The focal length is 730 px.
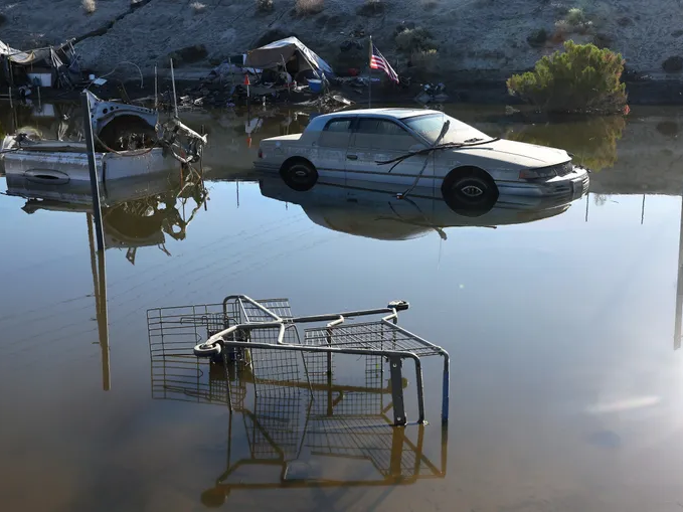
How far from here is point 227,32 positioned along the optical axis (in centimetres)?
5013

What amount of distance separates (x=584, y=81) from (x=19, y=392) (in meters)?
25.3

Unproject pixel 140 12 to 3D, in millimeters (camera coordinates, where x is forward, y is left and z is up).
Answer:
(55952, 15348, 18572)

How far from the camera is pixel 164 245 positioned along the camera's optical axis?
33.0 feet

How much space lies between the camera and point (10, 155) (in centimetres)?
1427

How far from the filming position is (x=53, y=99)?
4014cm

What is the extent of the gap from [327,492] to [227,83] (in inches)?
1454

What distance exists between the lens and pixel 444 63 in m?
40.6

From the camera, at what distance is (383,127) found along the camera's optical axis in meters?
12.6

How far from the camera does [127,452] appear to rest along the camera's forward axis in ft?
16.0

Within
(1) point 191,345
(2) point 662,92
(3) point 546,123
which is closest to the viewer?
(1) point 191,345

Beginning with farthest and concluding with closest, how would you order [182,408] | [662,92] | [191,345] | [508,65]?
1. [508,65]
2. [662,92]
3. [191,345]
4. [182,408]

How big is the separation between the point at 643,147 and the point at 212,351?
16505mm

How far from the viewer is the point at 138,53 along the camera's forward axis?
50252 mm

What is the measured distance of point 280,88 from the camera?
36404 millimetres

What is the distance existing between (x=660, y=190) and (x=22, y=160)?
39.3ft

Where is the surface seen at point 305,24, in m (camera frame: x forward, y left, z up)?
(48.65, 2.41, 15.38)

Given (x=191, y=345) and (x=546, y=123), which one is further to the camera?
(x=546, y=123)

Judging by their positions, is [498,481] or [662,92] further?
[662,92]

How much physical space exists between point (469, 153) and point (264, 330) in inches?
257

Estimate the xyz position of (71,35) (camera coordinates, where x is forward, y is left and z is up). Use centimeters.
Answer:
(5550, 2038, 1666)

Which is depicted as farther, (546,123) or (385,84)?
(385,84)

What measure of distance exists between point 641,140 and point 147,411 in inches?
706
